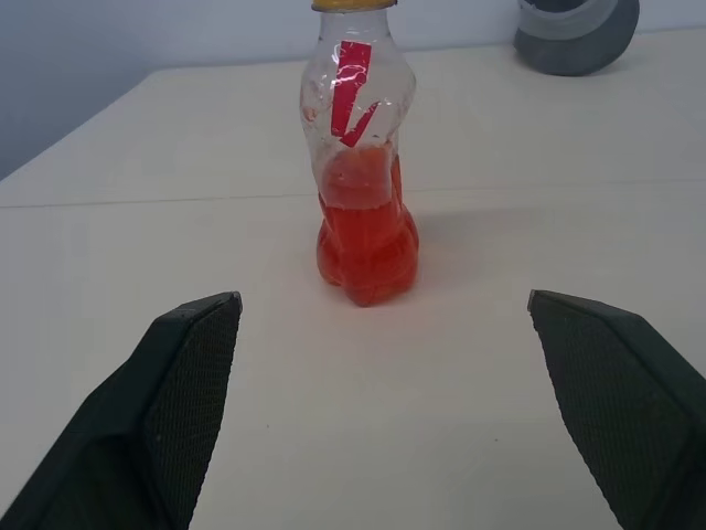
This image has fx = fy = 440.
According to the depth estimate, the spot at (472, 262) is 0.26 metres from the camera.
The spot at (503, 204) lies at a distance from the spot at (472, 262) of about 0.07 metres.
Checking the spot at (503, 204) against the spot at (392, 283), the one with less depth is the spot at (392, 283).
